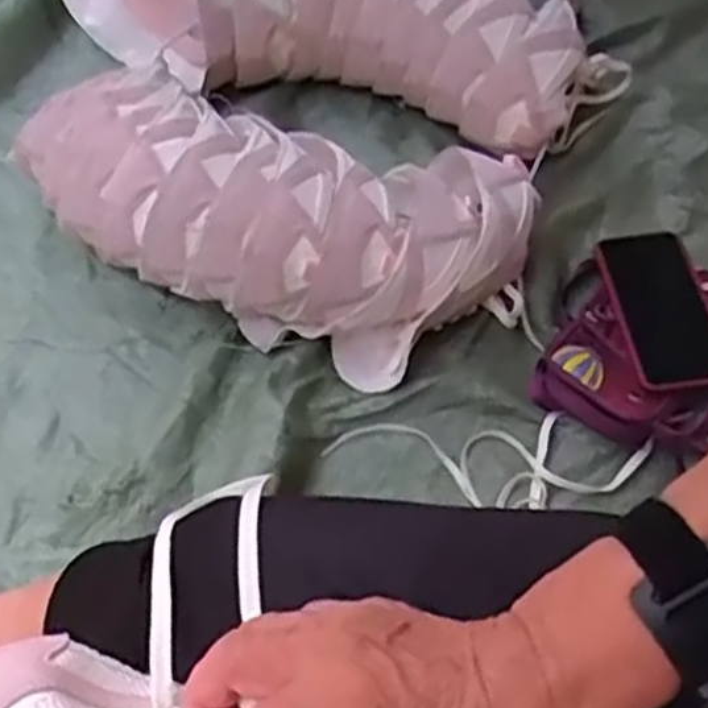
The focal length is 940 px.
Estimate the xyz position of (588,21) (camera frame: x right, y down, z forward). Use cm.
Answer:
(25.3, -35.8, 100.6)

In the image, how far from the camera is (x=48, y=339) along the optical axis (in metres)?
0.852

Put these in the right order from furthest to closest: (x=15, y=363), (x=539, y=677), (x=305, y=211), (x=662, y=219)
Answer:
(x=662, y=219) → (x=15, y=363) → (x=305, y=211) → (x=539, y=677)

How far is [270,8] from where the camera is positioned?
2.972 feet

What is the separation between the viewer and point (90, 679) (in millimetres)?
375

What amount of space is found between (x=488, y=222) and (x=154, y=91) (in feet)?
1.007

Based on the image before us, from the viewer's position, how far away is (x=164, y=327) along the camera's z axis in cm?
85.2

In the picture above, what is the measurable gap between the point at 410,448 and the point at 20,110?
549mm

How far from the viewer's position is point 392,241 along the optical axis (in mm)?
772

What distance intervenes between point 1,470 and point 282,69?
47.7 centimetres

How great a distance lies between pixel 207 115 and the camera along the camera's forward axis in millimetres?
826

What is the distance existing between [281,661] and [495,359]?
22.02 inches

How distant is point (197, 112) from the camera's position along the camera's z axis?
32.74 inches

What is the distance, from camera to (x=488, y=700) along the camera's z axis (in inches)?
11.54

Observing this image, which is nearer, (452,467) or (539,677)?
(539,677)

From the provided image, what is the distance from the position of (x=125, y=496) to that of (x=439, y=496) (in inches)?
10.40

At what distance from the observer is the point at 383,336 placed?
2.801ft

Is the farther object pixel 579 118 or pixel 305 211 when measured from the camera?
pixel 579 118

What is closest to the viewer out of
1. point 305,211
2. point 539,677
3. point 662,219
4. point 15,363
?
point 539,677

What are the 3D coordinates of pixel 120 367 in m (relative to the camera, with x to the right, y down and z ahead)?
(-0.209, 0.012, 0.837)

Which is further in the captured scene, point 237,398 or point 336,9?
point 336,9

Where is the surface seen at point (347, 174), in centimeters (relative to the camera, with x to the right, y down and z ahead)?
(-0.5, -14.8, 77.0)

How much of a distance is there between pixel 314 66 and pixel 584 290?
35.1cm
